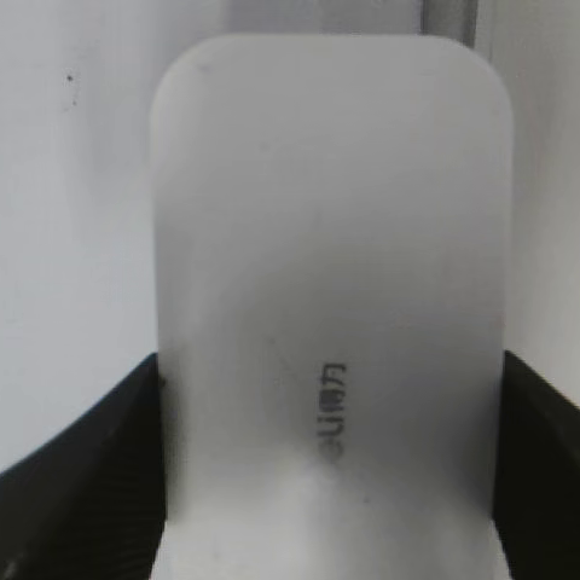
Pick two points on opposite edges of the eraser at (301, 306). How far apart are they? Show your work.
True size ~ 6.2 cm
Edge pixels: (158, 306), (502, 306)
Size in pixels = 502 - 158 = 344 px
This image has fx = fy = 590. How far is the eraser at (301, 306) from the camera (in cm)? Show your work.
Distance from the camera = focal length * true size / size in pixels = 590 * 6.2 / 344 = 10.6 cm
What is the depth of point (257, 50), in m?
0.103
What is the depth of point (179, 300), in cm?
10.6
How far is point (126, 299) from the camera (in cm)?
17.8
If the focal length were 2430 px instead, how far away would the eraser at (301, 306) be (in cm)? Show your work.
Distance from the camera = focal length * true size / size in pixels = 2430 * 6.2 / 344 = 43.8 cm
